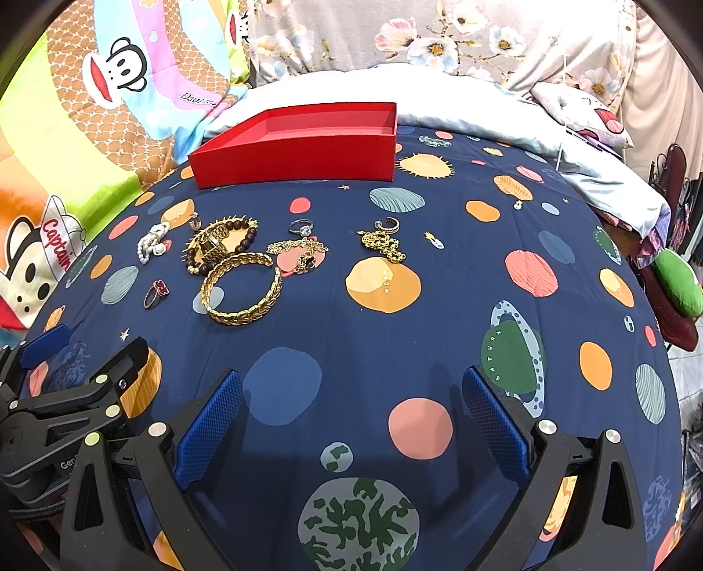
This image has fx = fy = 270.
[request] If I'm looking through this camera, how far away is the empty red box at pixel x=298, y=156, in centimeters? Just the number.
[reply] 24.8
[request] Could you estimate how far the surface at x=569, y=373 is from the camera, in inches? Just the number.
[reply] 4.7
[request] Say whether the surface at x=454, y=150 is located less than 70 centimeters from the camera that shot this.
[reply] yes
